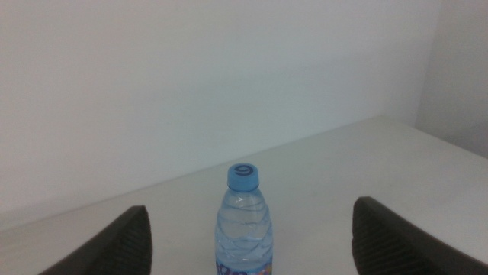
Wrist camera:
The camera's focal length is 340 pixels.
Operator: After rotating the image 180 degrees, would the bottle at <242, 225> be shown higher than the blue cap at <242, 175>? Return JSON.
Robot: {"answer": "yes"}
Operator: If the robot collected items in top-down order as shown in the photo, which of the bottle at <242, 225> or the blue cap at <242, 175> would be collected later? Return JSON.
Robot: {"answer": "the bottle"}
